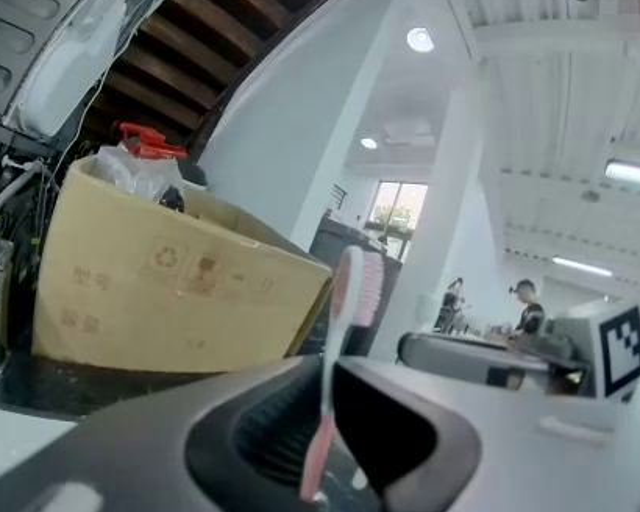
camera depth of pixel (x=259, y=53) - 1.28 metres
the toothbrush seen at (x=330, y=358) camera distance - 0.11 metres
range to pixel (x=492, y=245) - 3.63 metres
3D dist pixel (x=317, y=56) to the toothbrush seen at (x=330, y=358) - 1.50 metres
